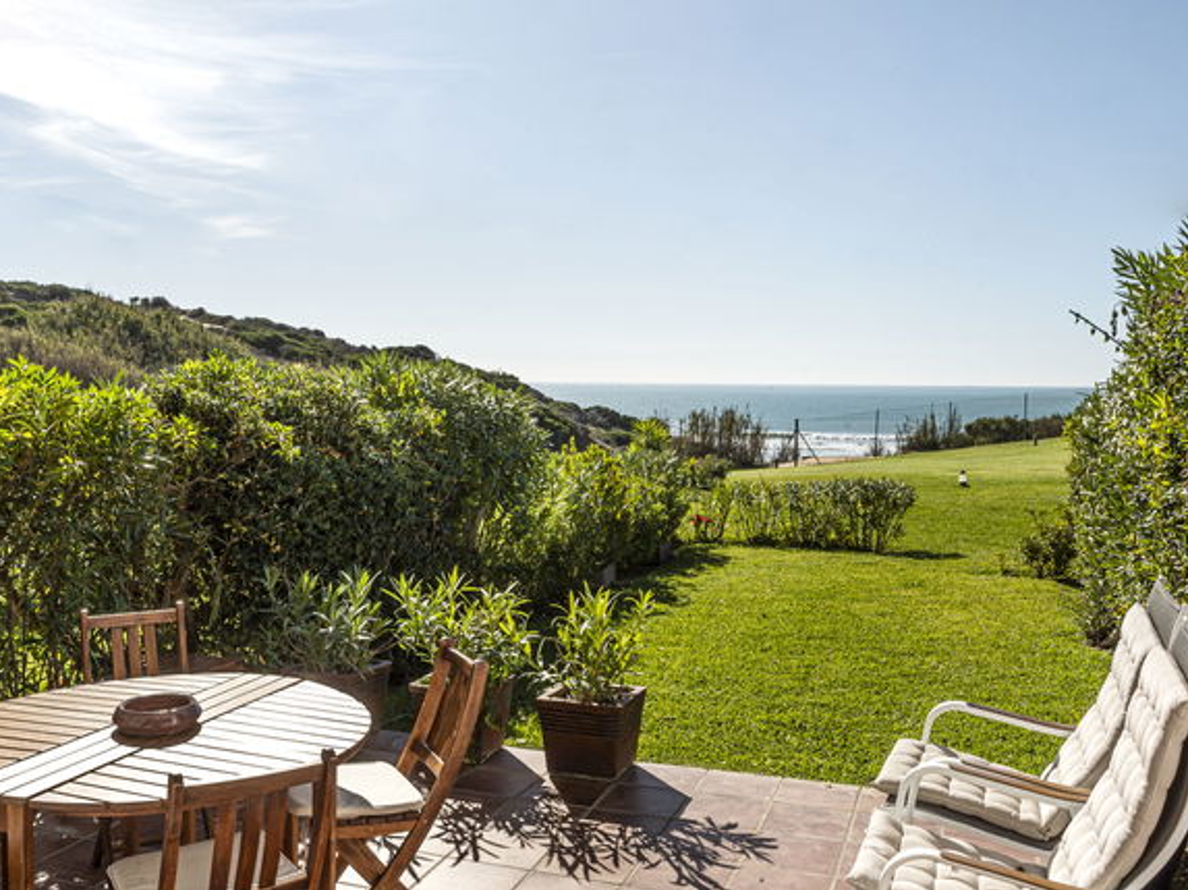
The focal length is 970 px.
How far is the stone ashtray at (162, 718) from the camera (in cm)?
288.4
